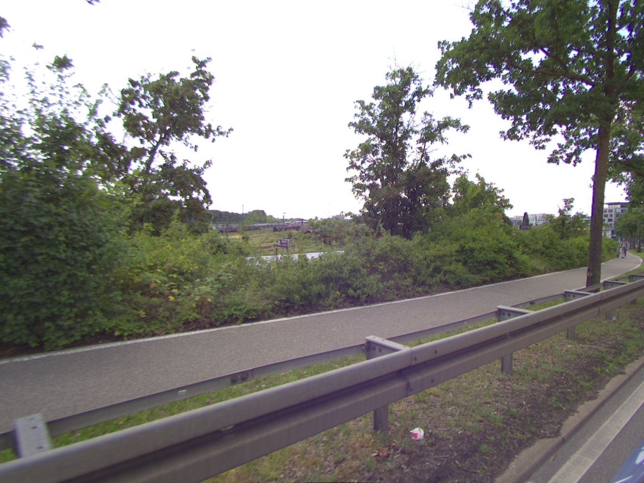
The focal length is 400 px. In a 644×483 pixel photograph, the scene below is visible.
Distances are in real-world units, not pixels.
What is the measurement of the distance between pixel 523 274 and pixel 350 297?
8273 millimetres

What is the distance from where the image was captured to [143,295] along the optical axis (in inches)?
251

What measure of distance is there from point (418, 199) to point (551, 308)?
6.36 metres

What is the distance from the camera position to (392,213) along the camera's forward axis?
43.1 ft

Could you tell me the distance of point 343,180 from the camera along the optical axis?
12.0 m

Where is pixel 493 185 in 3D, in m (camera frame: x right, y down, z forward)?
(7.47, -2.34, 17.03)

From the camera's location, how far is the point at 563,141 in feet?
56.1

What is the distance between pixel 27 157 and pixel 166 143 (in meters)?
7.21

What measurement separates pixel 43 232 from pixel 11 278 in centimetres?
55

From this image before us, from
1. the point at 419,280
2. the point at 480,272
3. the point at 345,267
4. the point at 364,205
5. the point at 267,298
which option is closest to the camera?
the point at 267,298

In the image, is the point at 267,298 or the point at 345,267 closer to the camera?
the point at 267,298

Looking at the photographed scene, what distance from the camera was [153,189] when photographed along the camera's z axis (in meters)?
10.2

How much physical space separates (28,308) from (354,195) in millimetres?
8553

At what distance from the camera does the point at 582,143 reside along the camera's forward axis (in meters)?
16.9

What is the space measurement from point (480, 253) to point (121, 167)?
34.0 feet

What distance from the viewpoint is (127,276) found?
6.50m

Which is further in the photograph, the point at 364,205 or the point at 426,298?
the point at 364,205

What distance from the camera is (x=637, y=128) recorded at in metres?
17.5

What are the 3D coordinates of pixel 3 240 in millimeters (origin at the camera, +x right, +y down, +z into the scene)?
(-3356, -15, 4370)

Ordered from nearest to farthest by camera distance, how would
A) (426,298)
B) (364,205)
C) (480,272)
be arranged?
(426,298)
(480,272)
(364,205)

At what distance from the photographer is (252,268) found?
8.52 meters

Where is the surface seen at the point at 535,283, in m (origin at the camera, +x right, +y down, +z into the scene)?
(6.16, 1.17, 11.25)

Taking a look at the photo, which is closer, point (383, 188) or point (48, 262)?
point (48, 262)
